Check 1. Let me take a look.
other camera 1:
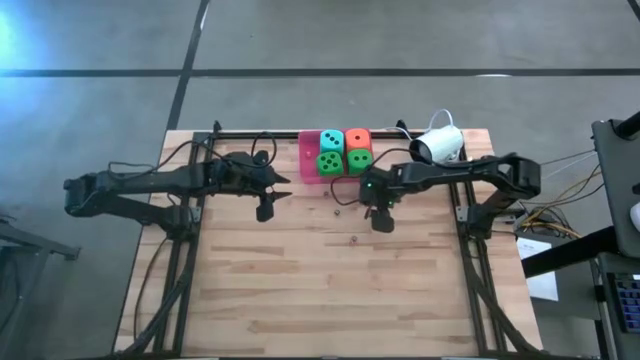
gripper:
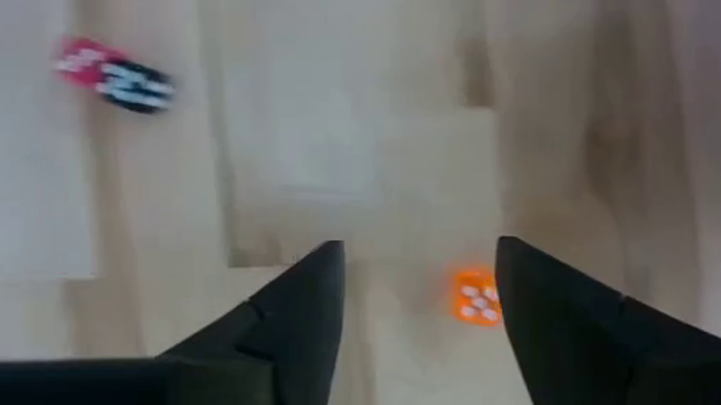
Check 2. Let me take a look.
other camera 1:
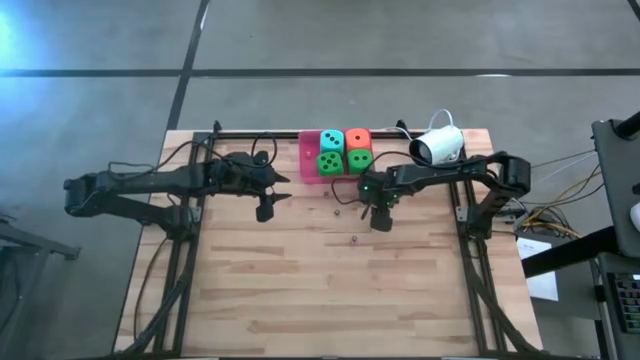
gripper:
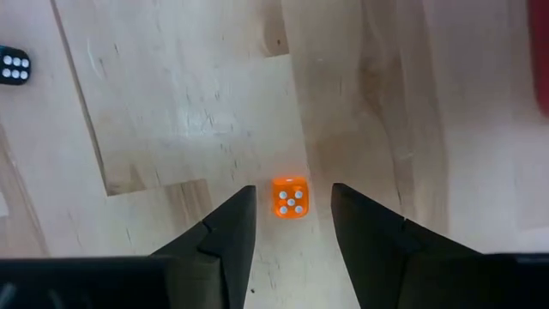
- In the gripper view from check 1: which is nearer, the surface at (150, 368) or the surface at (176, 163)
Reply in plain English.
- The surface at (150, 368) and the surface at (176, 163) differ in depth, and the closer of them is the surface at (150, 368).
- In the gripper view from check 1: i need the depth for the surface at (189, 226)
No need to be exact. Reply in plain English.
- The distance from the camera to the surface at (189, 226) is 154 mm.
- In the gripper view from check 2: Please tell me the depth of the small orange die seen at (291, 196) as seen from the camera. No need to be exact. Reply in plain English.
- The camera sees the small orange die seen at (291, 196) at a depth of 116 mm.
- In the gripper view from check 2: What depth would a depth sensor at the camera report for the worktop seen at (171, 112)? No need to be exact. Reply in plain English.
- The estimated depth of the worktop seen at (171, 112) from the camera is 114 mm.
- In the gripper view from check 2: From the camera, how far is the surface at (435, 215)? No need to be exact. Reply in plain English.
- By my estimate, the surface at (435, 215) is 123 mm from the camera.
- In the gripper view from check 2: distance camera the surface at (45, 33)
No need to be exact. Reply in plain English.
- Along the camera's viewing axis, the surface at (45, 33) is 108 mm out.
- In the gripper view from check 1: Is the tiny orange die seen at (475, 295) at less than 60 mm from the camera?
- No.
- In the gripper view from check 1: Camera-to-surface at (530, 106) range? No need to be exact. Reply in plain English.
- The distance from the camera to the surface at (530, 106) comes out to 140 mm.
